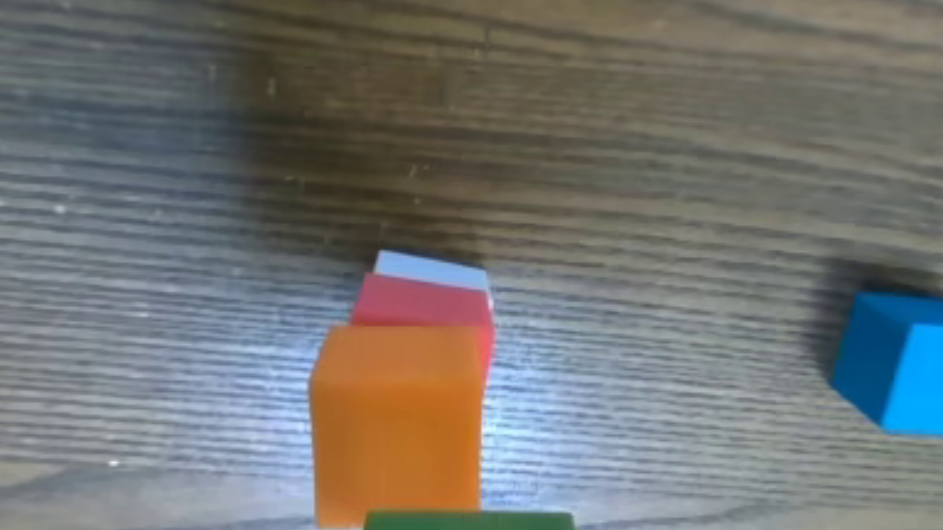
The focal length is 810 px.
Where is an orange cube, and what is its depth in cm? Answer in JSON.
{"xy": [399, 374], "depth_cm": 12.4}
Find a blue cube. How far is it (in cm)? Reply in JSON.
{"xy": [922, 371], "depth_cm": 17.7}
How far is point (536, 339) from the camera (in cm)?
19.9
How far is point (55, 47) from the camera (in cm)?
17.4
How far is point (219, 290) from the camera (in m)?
0.193
